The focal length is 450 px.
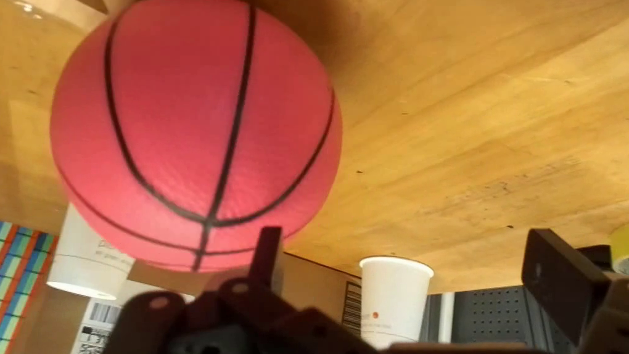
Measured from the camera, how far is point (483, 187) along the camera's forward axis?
12.72 inches

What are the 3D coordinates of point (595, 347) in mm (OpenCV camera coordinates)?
(54, 33, 86)

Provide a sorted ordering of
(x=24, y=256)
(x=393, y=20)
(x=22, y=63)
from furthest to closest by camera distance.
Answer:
(x=24, y=256) > (x=22, y=63) > (x=393, y=20)

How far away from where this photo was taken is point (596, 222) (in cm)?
34.0

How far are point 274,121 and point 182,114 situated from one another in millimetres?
30

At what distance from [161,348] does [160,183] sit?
0.212ft

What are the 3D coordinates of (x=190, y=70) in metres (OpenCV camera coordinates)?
(-0.040, -0.034, 0.147)

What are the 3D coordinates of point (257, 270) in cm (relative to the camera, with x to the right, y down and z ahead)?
(-1.6, 2.6, 12.7)

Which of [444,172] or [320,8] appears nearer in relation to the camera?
[320,8]

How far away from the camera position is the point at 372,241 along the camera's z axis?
477 millimetres

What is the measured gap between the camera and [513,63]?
0.21m

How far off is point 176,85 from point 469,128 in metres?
0.18

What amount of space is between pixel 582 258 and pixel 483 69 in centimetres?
11.3

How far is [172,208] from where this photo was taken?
0.489 ft

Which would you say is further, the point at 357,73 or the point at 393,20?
the point at 357,73

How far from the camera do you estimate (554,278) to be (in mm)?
139

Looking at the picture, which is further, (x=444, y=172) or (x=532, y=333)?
(x=532, y=333)

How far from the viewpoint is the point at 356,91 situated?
0.25 meters

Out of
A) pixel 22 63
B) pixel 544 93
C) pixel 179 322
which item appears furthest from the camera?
pixel 22 63

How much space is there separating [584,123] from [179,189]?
20.9cm

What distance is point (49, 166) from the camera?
449 millimetres

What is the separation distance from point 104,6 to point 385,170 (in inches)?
8.01

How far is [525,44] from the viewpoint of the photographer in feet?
0.65
